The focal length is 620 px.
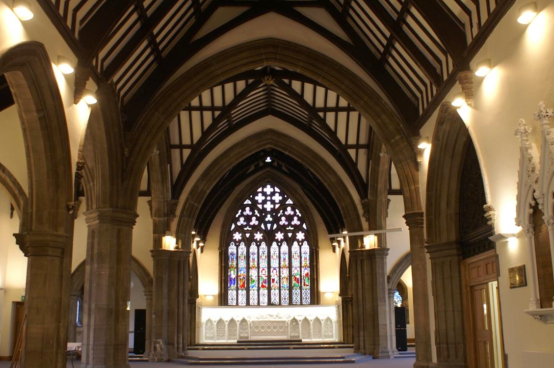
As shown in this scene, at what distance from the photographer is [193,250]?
22613mm

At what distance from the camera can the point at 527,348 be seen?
6.96 m

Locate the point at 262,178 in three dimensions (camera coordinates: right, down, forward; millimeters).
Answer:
(-564, -207, 24717)

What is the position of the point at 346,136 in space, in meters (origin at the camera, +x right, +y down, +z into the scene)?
(1.81, -1.25, 16.16)

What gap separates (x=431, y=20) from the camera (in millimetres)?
8431

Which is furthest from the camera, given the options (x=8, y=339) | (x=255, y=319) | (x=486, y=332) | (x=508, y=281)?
(x=255, y=319)

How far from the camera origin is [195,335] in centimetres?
2175

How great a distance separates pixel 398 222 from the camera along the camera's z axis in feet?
63.7

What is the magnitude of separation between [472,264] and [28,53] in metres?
6.96

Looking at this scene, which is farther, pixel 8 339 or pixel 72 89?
pixel 8 339

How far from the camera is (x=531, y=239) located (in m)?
6.69

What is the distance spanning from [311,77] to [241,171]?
1075 centimetres

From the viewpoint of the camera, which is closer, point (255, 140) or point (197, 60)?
point (197, 60)

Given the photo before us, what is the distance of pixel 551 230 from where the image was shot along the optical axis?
6120mm

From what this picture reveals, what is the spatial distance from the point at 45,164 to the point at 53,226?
809mm

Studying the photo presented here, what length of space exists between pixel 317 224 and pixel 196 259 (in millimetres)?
4990

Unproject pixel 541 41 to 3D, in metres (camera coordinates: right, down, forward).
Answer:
(2.70, -1.45, 6.26)

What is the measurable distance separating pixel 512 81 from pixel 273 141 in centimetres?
1119

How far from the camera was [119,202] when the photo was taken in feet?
36.0

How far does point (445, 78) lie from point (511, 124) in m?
2.40

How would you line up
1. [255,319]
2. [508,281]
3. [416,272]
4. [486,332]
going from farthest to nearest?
[255,319]
[416,272]
[486,332]
[508,281]

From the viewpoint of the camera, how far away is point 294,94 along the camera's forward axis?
15159 millimetres

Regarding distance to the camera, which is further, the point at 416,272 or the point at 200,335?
the point at 200,335
